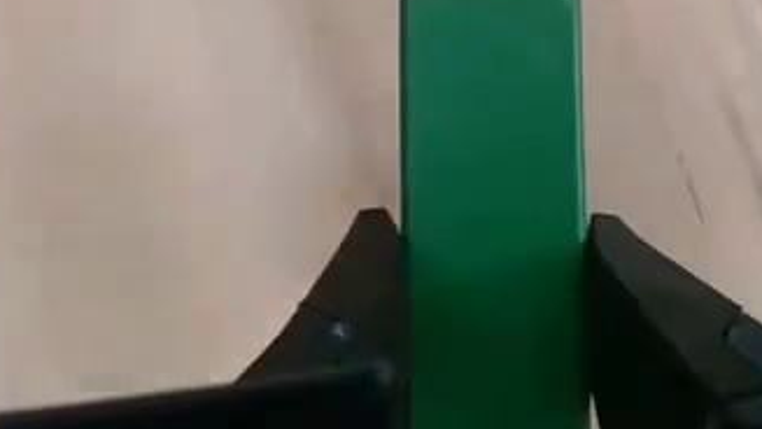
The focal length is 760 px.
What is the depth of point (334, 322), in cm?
7.0
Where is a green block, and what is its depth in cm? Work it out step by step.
Position in the image: (490, 38)
Opposite edges: (408, 266), (581, 261)
Apparent size = sqrt((581 - 408)^2 + (266 - 261)^2) = 173 px
Actual size: about 2.0 cm
Distance = focal length * actual size / apparent size = 760 * 2.0 / 173 = 8.8 cm
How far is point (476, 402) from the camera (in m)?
0.085
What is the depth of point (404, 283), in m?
0.081
